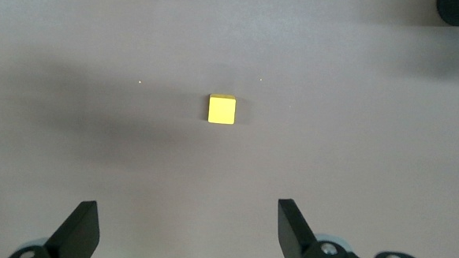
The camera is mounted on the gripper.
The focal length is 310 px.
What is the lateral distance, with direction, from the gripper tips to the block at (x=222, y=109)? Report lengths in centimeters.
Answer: 4.0 cm to the right.
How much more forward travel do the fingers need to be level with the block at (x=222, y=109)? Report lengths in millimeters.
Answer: About 423 mm.
